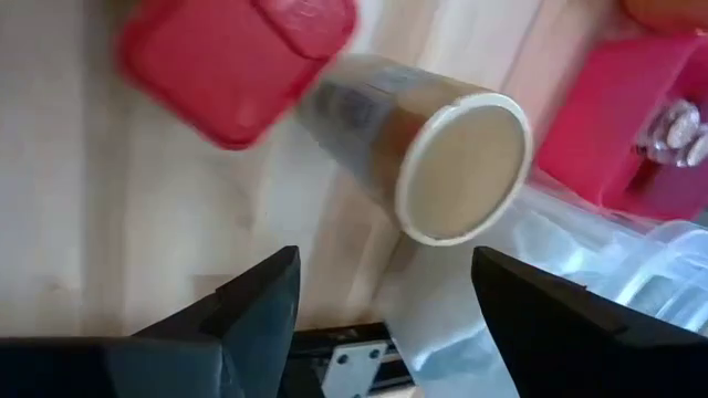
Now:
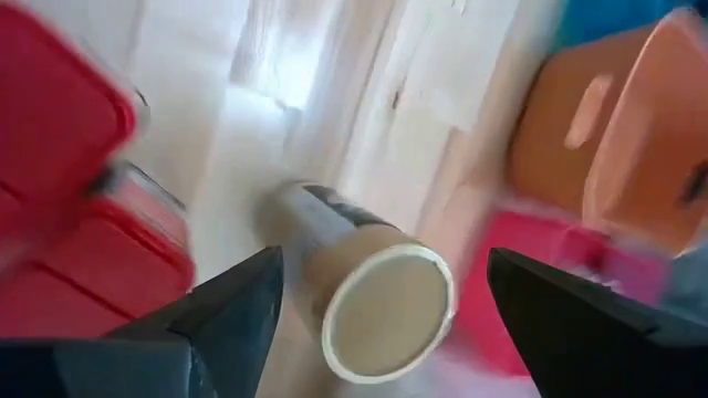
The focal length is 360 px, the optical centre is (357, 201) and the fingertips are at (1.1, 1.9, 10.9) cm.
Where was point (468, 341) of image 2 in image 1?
[554, 179]
